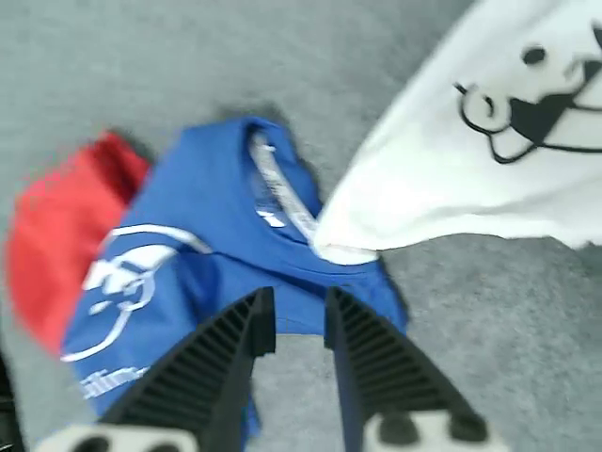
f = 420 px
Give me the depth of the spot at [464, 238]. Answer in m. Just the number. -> 0.26
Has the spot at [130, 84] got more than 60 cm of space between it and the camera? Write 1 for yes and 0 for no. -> 0
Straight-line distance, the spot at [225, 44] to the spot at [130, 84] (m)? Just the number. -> 0.09
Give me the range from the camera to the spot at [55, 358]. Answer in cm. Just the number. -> 38
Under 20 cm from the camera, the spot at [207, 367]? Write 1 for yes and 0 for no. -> 1
